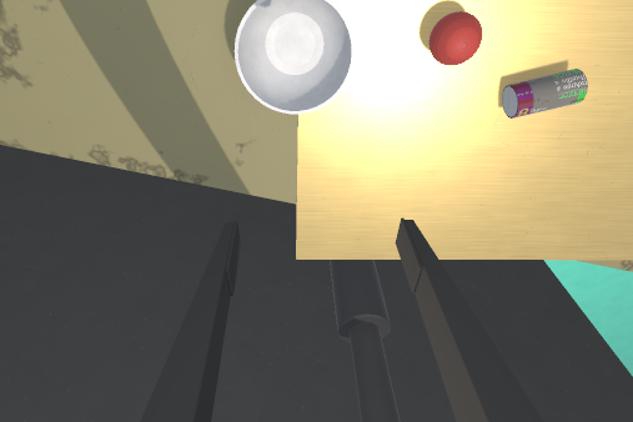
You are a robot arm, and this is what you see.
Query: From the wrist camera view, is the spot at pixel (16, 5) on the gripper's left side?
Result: yes
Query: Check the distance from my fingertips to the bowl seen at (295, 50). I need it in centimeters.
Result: 23.9 centimeters away.
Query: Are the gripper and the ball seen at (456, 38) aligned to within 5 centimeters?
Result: no
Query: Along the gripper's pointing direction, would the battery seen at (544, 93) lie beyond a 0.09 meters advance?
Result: yes
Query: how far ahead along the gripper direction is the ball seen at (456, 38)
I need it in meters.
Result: 0.202 meters in the pointing direction.
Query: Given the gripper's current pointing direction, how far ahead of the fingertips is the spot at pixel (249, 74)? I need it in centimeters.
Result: About 21.4 centimeters along the axis.
